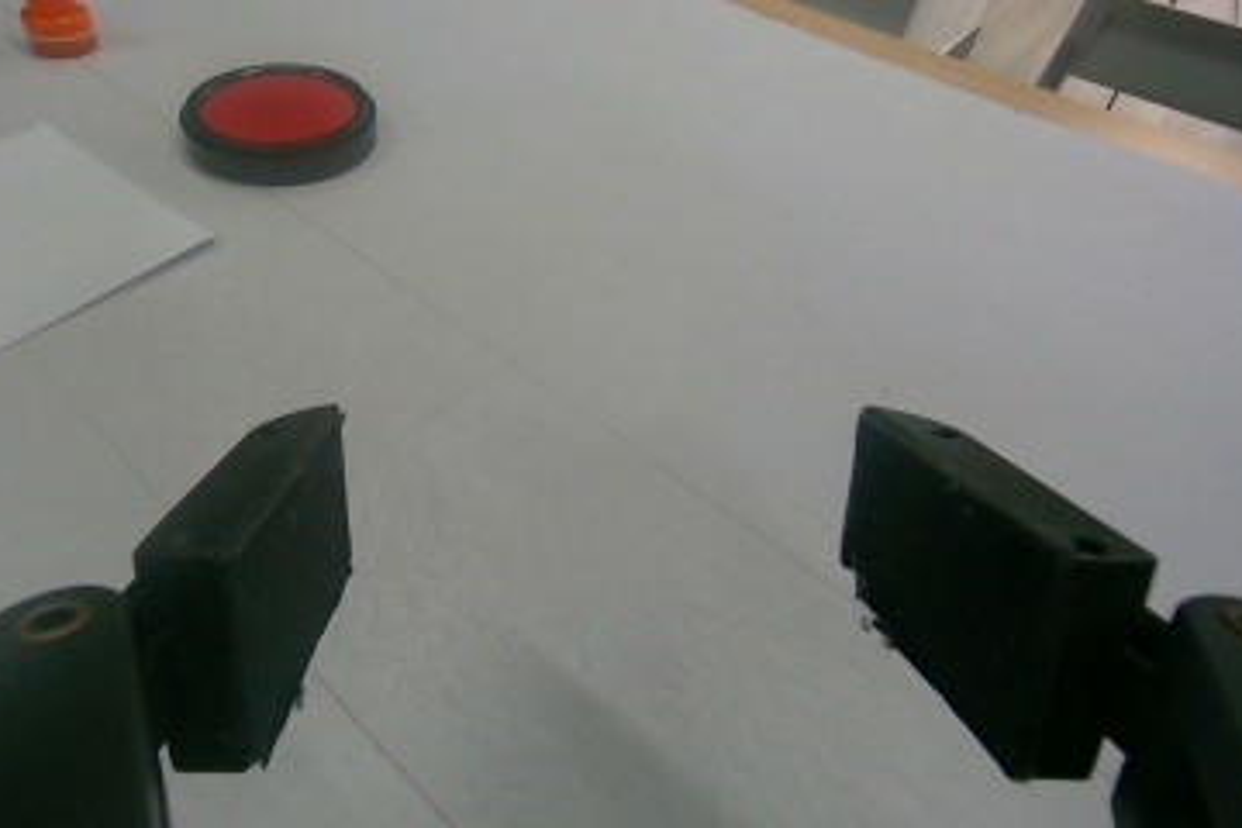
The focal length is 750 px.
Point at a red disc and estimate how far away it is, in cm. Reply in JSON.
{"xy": [270, 108], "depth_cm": 27.2}
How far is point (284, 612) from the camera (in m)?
0.08
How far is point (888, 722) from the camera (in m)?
0.15
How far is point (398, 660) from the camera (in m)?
0.15
